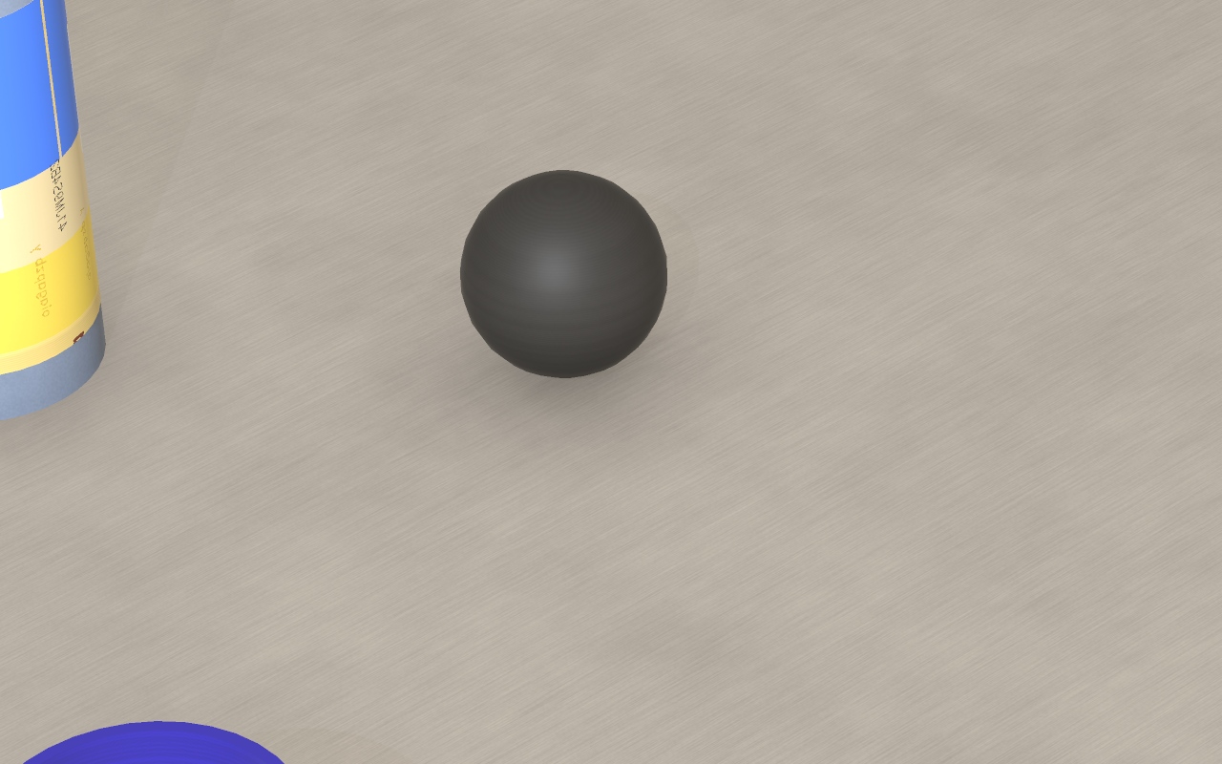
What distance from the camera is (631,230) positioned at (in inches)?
45.87

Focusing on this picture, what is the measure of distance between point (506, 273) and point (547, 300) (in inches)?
0.54

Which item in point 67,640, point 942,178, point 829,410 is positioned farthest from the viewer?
point 942,178

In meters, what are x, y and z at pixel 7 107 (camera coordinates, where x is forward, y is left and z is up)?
(1.134, 0.158, 0.072)

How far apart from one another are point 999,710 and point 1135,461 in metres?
0.111

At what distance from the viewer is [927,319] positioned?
1210 mm

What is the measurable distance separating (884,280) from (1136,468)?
0.111m

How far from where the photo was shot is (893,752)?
105.9 cm

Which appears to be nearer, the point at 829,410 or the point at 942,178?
the point at 829,410

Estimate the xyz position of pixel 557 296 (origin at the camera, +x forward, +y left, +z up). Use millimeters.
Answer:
(1156, 14, 23)

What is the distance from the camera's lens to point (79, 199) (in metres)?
1.173

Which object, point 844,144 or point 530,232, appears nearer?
point 530,232

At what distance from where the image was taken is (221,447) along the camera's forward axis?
3.843ft

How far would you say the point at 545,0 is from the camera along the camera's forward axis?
4.466 feet

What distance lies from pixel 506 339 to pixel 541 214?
36 mm

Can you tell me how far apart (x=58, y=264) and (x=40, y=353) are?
0.026 meters

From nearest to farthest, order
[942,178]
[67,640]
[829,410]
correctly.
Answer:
[67,640]
[829,410]
[942,178]

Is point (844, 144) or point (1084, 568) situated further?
point (844, 144)

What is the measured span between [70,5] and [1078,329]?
0.358 metres

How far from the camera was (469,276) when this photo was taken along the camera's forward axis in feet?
3.843

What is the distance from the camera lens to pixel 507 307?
1161mm

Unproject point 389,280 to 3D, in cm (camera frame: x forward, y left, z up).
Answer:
(123.5, 6.3, 2.9)

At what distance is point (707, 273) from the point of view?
1233 millimetres
